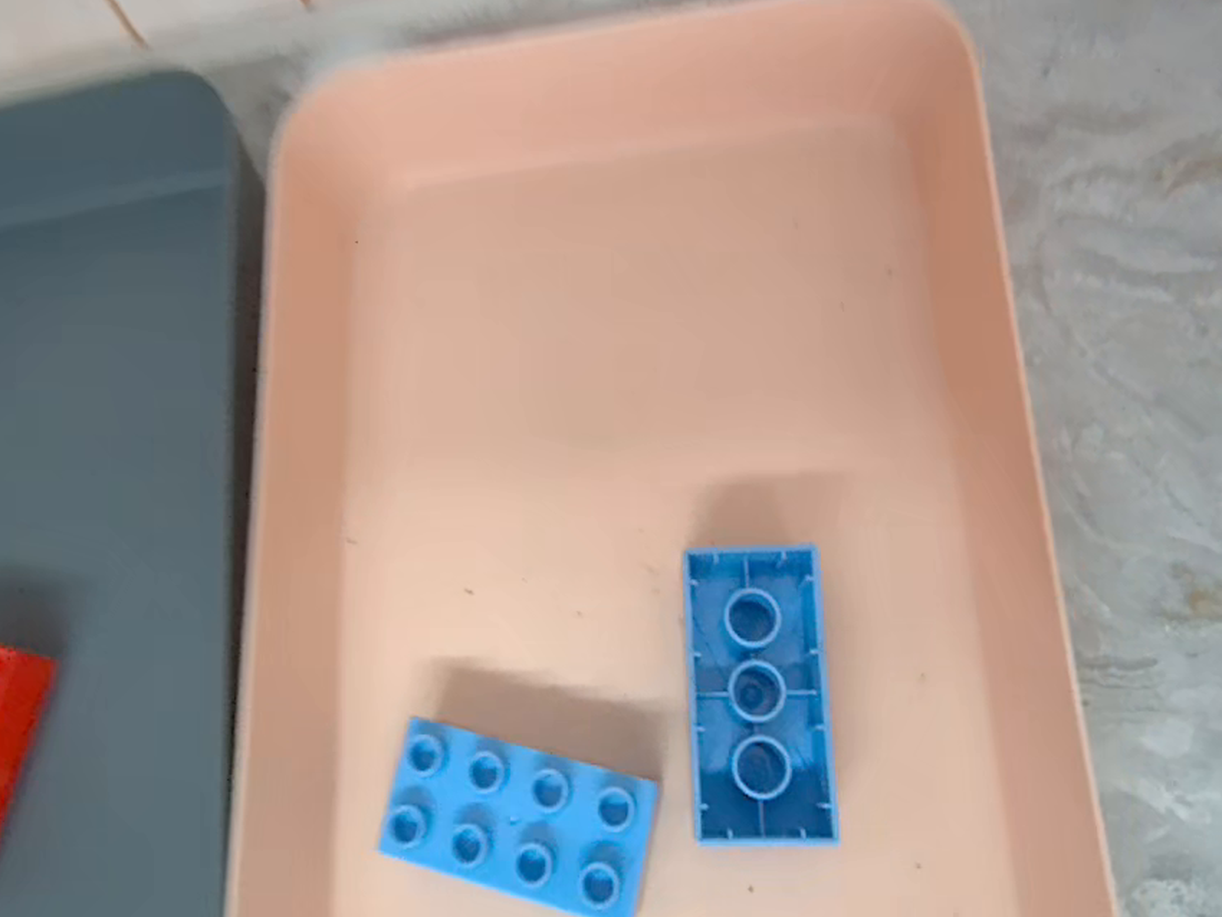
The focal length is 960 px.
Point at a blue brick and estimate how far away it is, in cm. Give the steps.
Location: (752, 602)
Edge pixels: (692, 701), (825, 692)
Size in the image = √((825 - 692)² + (701 - 692)²) = 133 px
True size ≈ 3.1 cm
Depth = focal length × true size / size in the image = 960 × 3.1 / 133 = 22.4 cm
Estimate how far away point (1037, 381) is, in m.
0.26
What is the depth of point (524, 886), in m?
0.22
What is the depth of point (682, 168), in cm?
28.9
